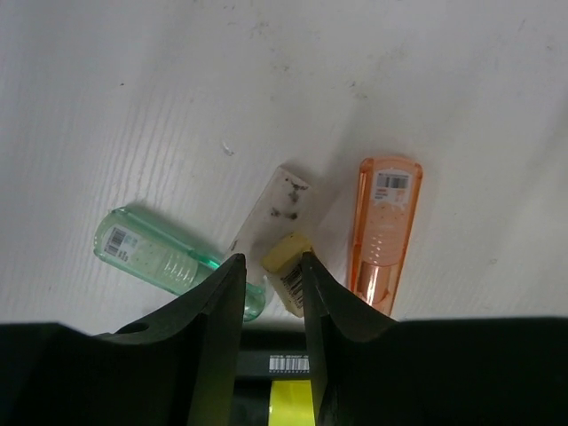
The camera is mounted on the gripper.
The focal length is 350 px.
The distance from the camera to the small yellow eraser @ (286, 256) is fifteen centimetres.
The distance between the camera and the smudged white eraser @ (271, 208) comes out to sixteen centimetres.
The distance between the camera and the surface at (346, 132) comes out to sixteen centimetres.
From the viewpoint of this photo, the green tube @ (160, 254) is sixteen centimetres away.
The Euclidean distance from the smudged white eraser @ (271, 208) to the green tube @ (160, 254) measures six centimetres.
